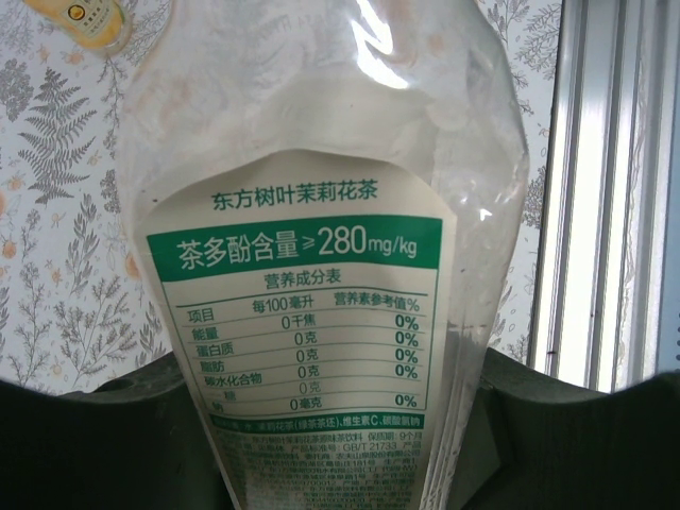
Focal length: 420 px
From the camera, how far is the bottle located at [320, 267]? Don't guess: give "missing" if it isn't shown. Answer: Approx. 0.059 m
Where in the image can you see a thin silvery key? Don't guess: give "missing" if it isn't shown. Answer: missing
